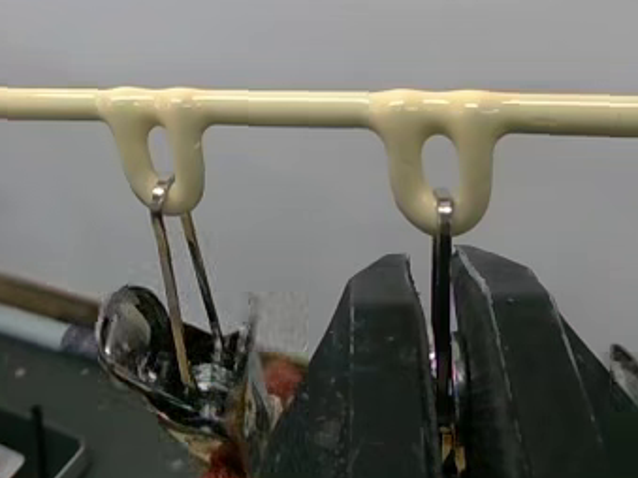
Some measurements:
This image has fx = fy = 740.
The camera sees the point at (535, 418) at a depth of sixty-five millimetres.
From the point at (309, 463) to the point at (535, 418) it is twenty-one millimetres.
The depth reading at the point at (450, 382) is eighty-five millimetres.
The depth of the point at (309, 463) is sixty-six millimetres.
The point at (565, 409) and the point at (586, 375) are six millimetres apart.
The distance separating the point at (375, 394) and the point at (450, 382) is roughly eighteen millimetres.
